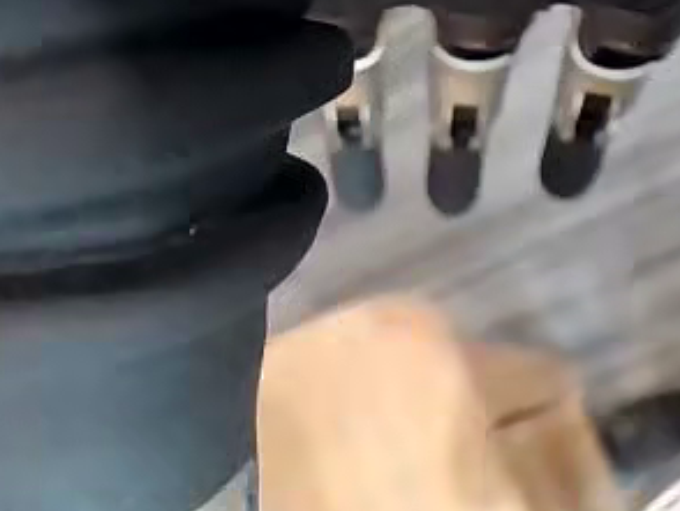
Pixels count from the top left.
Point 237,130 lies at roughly 0.052 meters from the camera.
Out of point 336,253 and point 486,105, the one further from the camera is point 336,253.
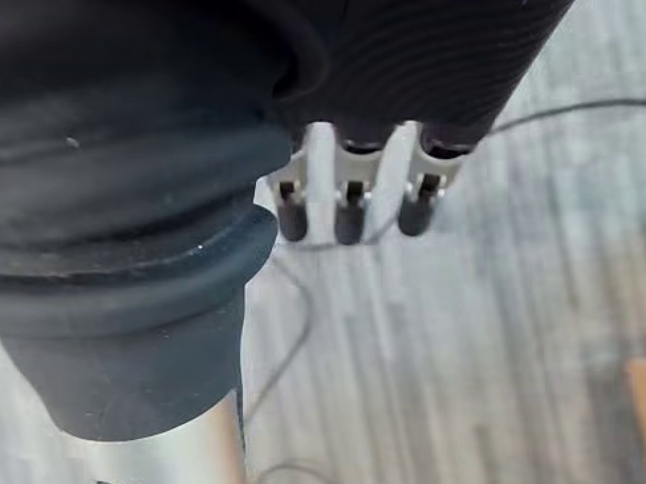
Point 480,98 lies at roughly 0.079 meters from the camera.
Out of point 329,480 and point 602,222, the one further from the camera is point 329,480.
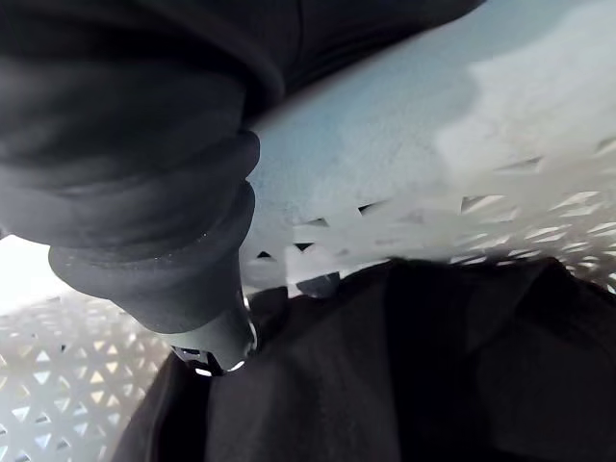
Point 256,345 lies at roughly 0.107 meters from the camera.
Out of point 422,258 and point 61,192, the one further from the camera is point 422,258.
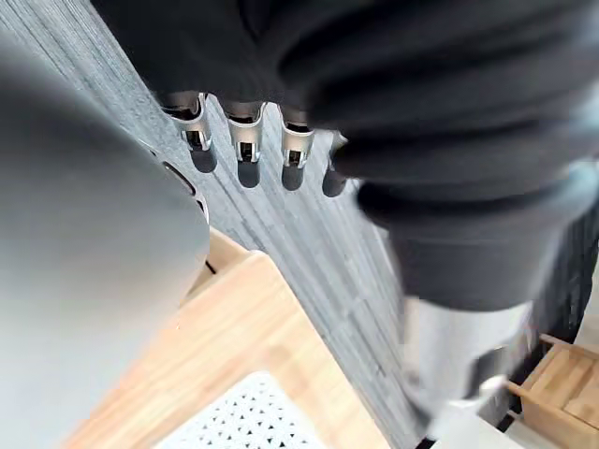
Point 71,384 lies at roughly 0.113 meters from the camera.
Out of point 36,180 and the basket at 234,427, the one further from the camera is the basket at 234,427.
